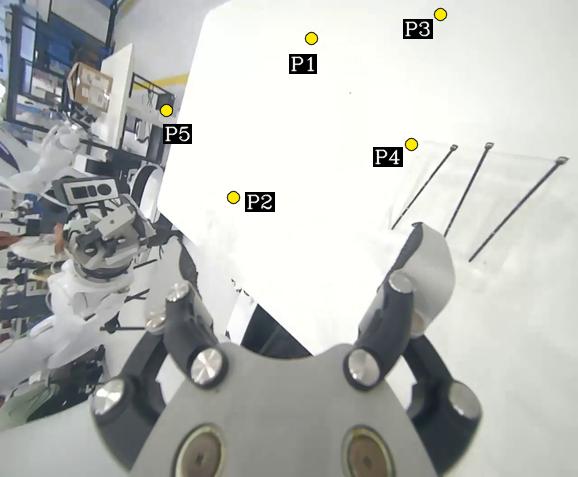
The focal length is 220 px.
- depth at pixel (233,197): 42.9 cm
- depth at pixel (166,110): 189.8 cm
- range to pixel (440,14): 22.0 cm
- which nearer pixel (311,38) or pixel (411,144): Pixel (411,144)
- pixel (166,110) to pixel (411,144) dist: 236.0 cm
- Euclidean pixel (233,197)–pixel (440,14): 39.0 cm
